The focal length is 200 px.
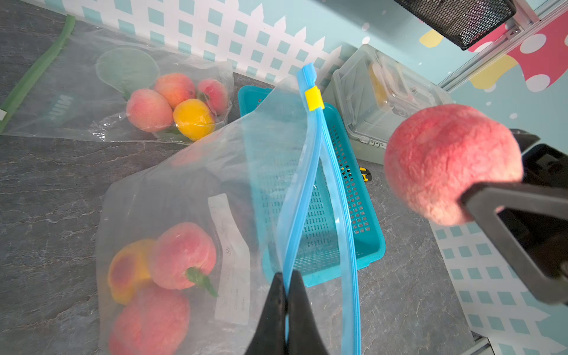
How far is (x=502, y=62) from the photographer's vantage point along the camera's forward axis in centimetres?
61.4

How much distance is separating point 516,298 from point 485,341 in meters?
0.147

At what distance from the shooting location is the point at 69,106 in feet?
1.094

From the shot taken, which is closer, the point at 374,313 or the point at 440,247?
the point at 374,313

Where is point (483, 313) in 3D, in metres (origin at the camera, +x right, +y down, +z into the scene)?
(0.581, 0.391, 0.586)

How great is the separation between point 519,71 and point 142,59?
101.1cm

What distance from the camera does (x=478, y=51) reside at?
0.648 m

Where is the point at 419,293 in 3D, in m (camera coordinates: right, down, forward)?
(0.353, 0.304, 0.528)

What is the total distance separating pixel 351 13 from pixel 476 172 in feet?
1.802

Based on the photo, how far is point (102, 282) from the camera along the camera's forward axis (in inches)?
10.56

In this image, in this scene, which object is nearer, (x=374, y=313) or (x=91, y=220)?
(x=91, y=220)

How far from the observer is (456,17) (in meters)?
0.369

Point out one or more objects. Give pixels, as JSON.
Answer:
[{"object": "clear zip-top bag", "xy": [184, 184]}, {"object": "yellow slider", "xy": [314, 98]}]

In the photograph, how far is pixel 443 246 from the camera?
679 millimetres

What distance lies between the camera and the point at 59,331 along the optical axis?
0.779 ft

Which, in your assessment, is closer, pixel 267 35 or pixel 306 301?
pixel 306 301

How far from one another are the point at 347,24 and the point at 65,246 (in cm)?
70.0

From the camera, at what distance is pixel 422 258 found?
23.32 inches
